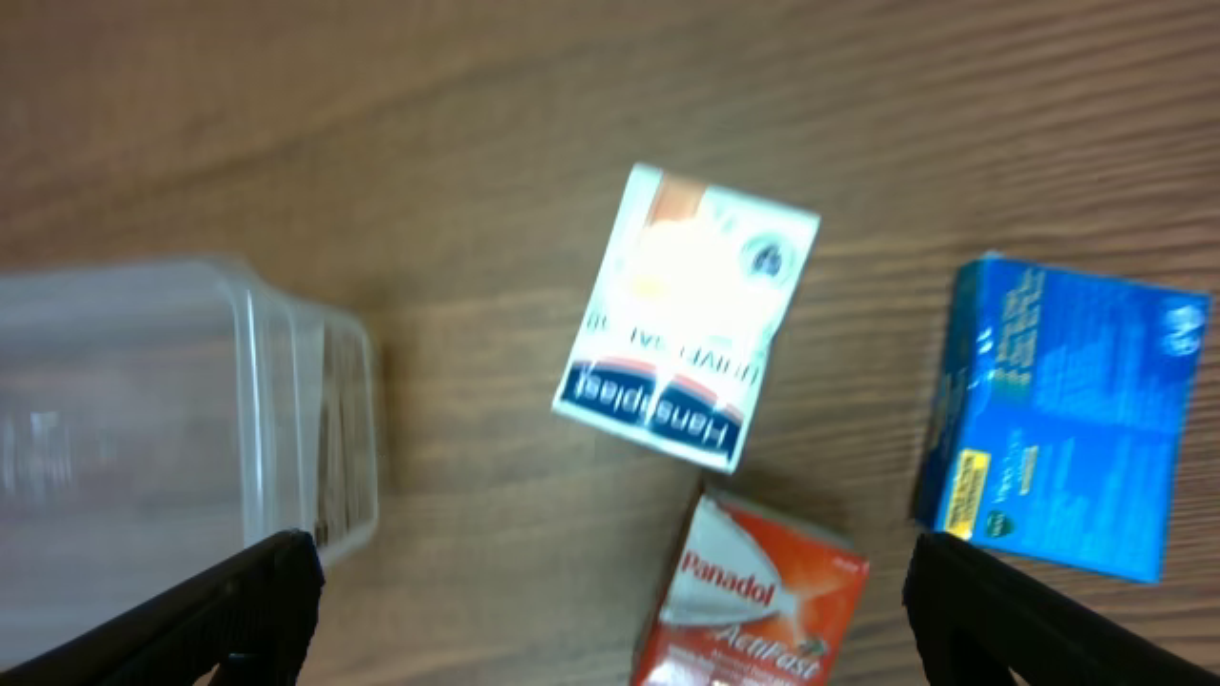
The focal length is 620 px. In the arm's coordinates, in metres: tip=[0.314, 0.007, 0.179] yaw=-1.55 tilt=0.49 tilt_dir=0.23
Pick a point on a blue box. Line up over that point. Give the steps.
Blue box: pixel (1074, 343)
Spot straight below the gripper: (648, 447)
Error right in the image ≈ 0.163 m
Error up in the image ≈ 0.043 m
Image right, in the arm's axes = (cos(yaw), sin(yaw)) = (cos(-1.55), sin(-1.55)) = (0.021, -1.000)
Image up, in the arm's axes = (-sin(yaw), cos(yaw)) = (1.000, 0.021)
Move = error right · image right + error up · image up = 0.163 · (0.021, -1.000) + 0.043 · (1.000, 0.021) = (0.046, -0.162) m
Goal = tip + move = (0.314, 0.007) + (0.046, -0.162) = (0.360, -0.155) m
Length of the move = √(0.046² + (-0.162)²) = 0.168 m
Lined up already (within 0.02 m)? 0.168 ≥ 0.02, so no
